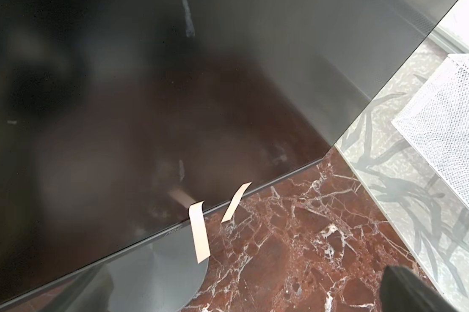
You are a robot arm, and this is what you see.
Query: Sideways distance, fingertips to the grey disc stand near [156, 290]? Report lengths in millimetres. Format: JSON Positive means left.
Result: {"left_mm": 143}
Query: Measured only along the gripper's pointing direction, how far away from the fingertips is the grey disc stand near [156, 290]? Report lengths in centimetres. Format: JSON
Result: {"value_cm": 23.2}
